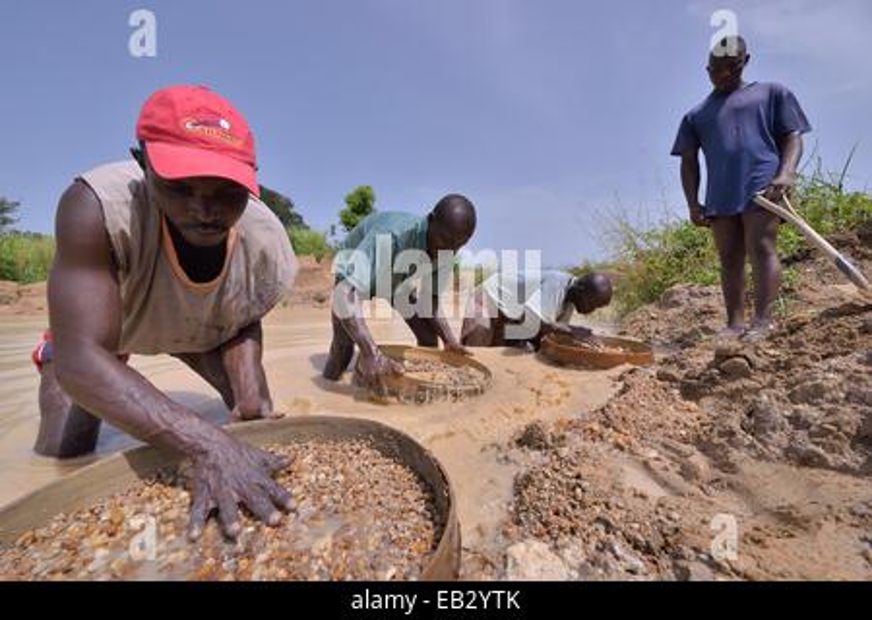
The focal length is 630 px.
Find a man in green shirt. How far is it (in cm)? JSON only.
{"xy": [396, 279], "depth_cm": 238.7}
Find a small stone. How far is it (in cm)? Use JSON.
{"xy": [533, 562], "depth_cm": 97.3}
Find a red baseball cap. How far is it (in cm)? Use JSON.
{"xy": [198, 136], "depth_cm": 106.7}
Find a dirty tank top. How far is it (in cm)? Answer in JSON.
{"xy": [167, 281], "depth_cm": 138.0}
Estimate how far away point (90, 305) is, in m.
1.122
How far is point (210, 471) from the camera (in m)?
1.002
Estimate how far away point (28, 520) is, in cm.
99.3
